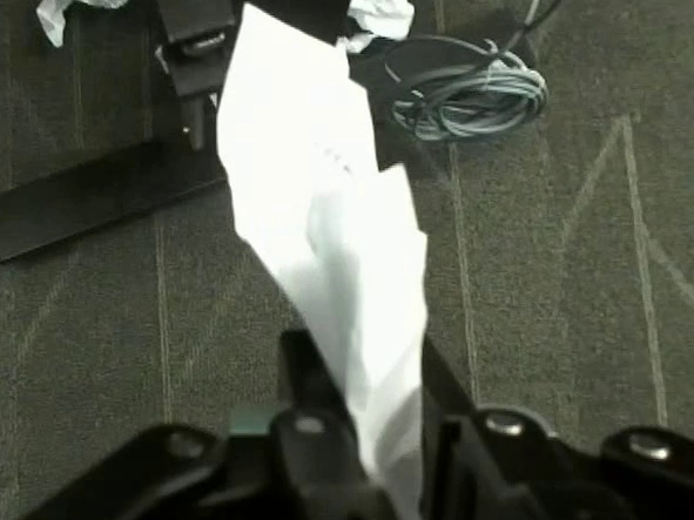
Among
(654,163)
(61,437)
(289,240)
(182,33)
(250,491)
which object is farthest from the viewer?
(654,163)

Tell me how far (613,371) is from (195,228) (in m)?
0.47

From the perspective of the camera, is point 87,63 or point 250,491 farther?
point 87,63

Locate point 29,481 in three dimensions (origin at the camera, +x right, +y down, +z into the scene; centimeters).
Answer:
(-33.3, 23.5, 86.7)

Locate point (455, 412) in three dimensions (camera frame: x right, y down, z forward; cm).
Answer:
(1.7, 2.4, 14.1)

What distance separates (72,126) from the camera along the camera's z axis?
3.008ft

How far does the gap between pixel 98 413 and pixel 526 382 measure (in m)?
0.46

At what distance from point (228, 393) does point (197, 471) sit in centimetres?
80.8

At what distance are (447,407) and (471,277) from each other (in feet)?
2.72

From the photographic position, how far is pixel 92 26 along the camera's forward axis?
0.93 m

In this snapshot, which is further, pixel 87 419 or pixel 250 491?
pixel 87 419

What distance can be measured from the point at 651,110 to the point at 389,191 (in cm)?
94.8

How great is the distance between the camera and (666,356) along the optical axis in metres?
0.99

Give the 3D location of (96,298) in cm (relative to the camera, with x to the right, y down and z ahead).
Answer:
(-26.9, 4.2, 90.0)

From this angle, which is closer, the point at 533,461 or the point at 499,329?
the point at 533,461

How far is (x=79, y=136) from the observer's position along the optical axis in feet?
3.01

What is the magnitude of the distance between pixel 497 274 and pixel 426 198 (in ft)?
0.36

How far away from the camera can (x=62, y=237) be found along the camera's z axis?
0.88 metres

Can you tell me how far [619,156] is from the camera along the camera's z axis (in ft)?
3.31

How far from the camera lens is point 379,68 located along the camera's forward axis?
35.79 inches

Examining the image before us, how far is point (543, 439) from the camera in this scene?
131mm

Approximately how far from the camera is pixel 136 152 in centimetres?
90.0

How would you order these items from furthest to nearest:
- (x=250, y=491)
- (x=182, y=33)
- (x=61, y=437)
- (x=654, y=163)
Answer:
(x=654, y=163) → (x=61, y=437) → (x=182, y=33) → (x=250, y=491)
